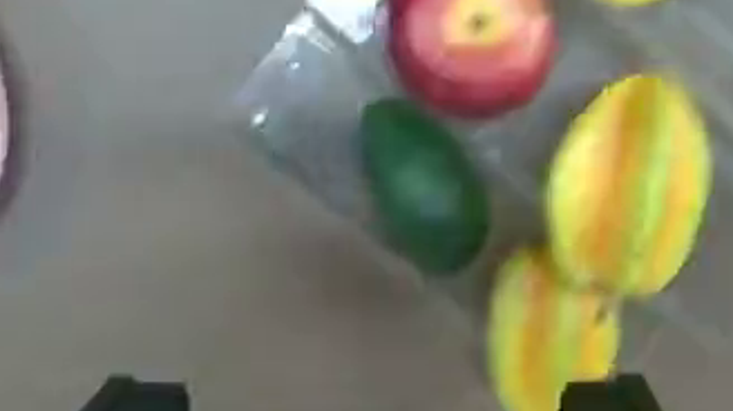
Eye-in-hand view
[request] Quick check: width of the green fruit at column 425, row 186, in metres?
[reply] 0.054 metres.
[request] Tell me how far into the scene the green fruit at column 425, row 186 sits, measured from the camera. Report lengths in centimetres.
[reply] 43.6 centimetres.
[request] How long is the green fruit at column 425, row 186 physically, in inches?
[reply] 3.7 inches.
